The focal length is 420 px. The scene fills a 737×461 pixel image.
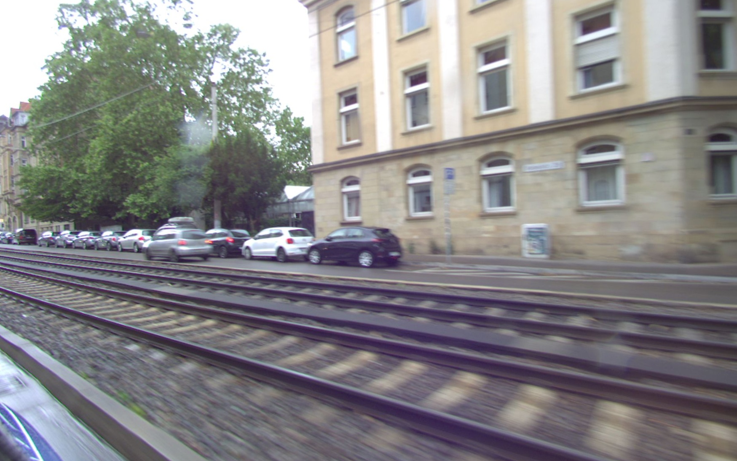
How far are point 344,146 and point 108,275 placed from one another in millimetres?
11951

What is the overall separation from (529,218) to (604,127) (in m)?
3.75

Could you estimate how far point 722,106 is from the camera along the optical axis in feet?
41.1

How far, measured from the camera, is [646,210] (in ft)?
43.6

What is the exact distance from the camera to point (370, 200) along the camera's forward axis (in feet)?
66.4

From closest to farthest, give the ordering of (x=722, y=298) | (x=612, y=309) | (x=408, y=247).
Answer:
(x=612, y=309), (x=722, y=298), (x=408, y=247)

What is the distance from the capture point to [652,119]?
1302 centimetres

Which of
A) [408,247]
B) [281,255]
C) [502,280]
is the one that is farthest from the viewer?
[408,247]

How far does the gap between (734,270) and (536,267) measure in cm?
504

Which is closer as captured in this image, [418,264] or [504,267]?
[504,267]

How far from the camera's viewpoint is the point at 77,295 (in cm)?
1092

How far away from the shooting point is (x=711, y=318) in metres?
6.55

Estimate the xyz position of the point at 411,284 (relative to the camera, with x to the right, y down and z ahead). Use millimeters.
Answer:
(1136, 1397, 11214)

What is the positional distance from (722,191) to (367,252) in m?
11.4

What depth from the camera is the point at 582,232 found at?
47.4 ft

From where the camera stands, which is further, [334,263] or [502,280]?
[334,263]

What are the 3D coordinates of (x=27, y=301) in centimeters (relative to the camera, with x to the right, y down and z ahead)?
(-867, 176, 1049)

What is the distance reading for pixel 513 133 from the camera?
15.5m

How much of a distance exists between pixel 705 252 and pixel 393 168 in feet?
37.7

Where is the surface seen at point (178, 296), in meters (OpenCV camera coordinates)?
(-4.48, 1.50, 9.81)

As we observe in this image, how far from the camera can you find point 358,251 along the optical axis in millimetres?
14992

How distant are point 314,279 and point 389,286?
150 inches
